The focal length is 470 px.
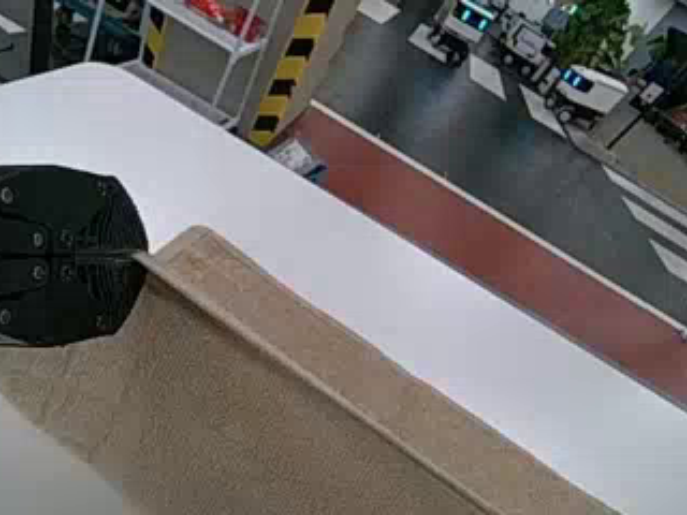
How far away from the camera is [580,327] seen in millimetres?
2496

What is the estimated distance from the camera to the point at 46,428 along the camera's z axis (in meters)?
0.223

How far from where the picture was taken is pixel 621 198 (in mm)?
5139

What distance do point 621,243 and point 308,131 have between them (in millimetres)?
2836

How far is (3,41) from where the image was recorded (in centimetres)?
171.5

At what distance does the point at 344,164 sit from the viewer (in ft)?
8.349

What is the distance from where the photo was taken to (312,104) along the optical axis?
294.3 centimetres

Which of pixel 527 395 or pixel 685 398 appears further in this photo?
pixel 685 398

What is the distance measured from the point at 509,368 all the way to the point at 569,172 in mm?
5030

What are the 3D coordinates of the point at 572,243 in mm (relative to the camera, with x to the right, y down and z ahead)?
(1583, -98, 3377)

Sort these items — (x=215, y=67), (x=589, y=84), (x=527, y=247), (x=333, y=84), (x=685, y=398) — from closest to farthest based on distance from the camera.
1. (x=215, y=67)
2. (x=685, y=398)
3. (x=527, y=247)
4. (x=333, y=84)
5. (x=589, y=84)

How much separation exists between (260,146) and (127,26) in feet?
2.655

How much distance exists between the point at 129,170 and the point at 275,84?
1795 millimetres

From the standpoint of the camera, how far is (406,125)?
3.535 metres

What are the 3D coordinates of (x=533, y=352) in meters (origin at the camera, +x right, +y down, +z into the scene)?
(0.198, 0.100, 0.506)

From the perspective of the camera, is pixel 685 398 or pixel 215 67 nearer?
pixel 215 67

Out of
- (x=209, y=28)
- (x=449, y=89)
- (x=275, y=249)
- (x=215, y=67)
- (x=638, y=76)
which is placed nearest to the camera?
(x=275, y=249)

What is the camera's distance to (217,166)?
0.462 metres

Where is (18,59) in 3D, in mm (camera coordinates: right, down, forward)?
(-1327, -813, 1769)

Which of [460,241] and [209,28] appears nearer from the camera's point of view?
[209,28]

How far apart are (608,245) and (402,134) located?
6.050ft

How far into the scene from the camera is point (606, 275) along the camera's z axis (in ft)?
10.602

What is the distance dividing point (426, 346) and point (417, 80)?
4.736 metres
